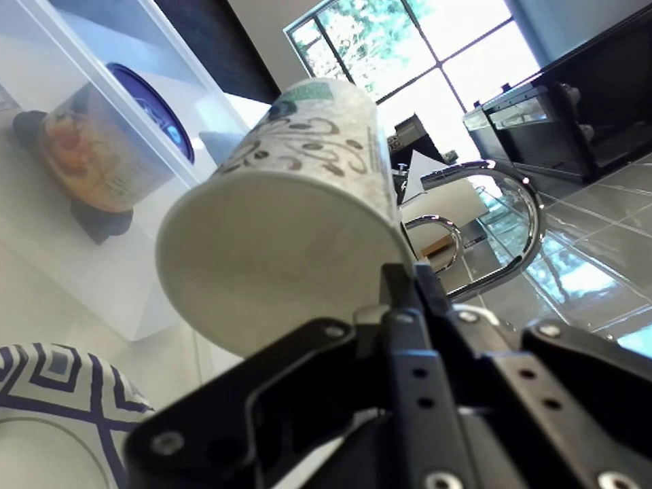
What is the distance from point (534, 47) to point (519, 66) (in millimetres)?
222

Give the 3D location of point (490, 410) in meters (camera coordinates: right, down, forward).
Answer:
(0.032, 0.033, 0.099)

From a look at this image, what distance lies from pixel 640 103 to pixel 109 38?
6.139ft

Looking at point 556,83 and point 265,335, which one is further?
point 556,83

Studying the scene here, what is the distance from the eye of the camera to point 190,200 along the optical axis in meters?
0.154

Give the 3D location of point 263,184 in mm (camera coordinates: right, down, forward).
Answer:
(-19, -18, 149)

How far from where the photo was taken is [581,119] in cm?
175.8

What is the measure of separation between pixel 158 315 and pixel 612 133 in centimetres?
181.7

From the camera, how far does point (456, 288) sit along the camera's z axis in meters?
1.079

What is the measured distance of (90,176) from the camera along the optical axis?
0.969 feet

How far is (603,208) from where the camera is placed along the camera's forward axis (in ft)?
3.789

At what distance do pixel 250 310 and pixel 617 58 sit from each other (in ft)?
6.525

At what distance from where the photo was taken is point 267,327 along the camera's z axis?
18.2cm

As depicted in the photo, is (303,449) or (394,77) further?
(394,77)

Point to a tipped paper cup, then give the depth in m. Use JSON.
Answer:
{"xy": [287, 210], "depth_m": 0.154}

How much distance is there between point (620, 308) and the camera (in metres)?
0.691

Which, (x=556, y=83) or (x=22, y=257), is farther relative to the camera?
(x=556, y=83)

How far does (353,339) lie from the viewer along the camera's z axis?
0.394 feet
